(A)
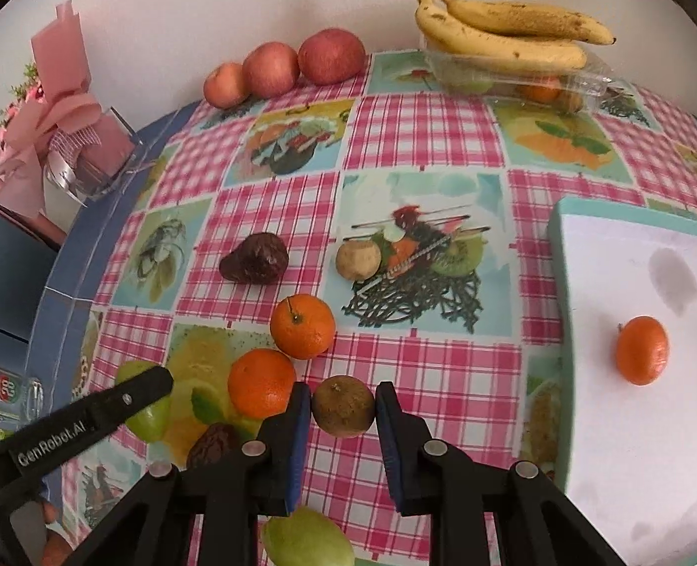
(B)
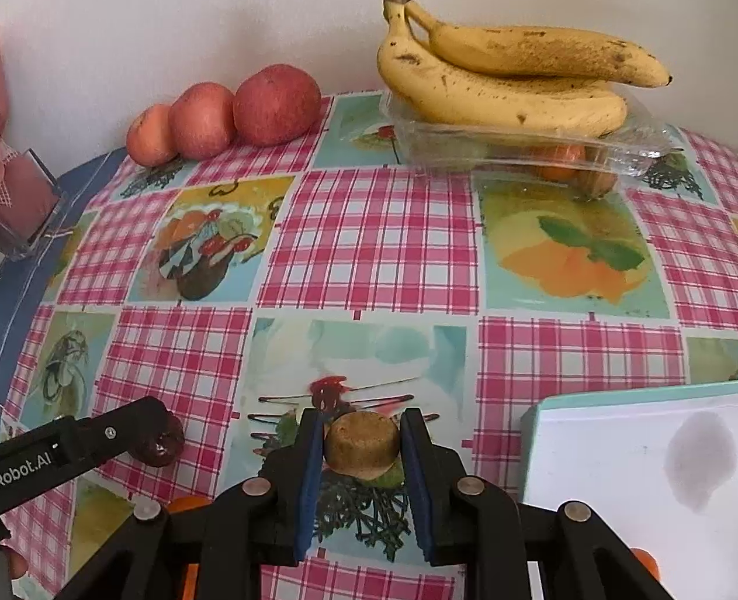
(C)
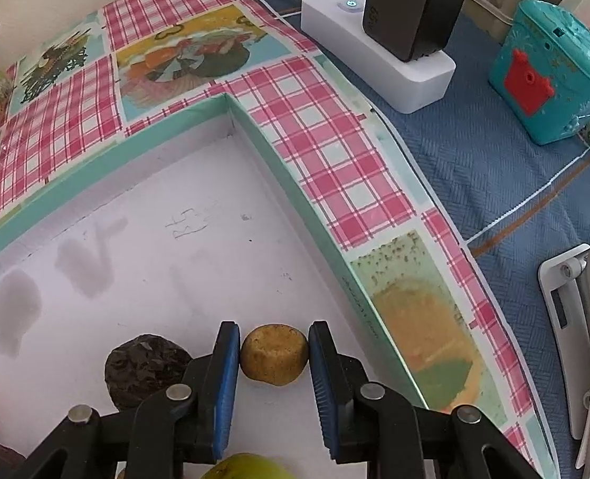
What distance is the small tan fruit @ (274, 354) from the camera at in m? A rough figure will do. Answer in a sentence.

The small tan fruit @ (274, 354) sits 0.11 m from the camera.

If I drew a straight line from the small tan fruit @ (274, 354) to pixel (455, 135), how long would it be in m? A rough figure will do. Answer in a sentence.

Going straight from the small tan fruit @ (274, 354) to pixel (455, 135) covers 0.16 m.

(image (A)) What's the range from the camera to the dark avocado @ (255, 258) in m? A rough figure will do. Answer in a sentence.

The depth of the dark avocado @ (255, 258) is 0.18 m.

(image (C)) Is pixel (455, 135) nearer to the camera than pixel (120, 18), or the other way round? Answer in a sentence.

Between pixel (120, 18) and pixel (455, 135), the lens is nearest to pixel (455, 135).

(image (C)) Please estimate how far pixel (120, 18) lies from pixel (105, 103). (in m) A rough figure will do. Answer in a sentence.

The distance of pixel (120, 18) from pixel (105, 103) is about 0.15 m.

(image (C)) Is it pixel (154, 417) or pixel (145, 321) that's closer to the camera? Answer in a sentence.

The nearer to the camera, of pixel (154, 417) and pixel (145, 321), is pixel (154, 417).

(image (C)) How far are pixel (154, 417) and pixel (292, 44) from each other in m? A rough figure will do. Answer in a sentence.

Measured in 3D, the distance from pixel (154, 417) to pixel (292, 44) is 0.22 m.

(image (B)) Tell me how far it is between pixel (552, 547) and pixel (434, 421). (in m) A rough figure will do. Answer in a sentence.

The vector from pixel (552, 547) to pixel (434, 421) has a length of 0.10 m.

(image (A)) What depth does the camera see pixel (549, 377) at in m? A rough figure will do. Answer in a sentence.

The photo places pixel (549, 377) at a depth of 0.13 m.

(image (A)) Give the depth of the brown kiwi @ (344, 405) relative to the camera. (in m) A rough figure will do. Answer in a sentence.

Looking through the camera, the brown kiwi @ (344, 405) is about 0.11 m away.

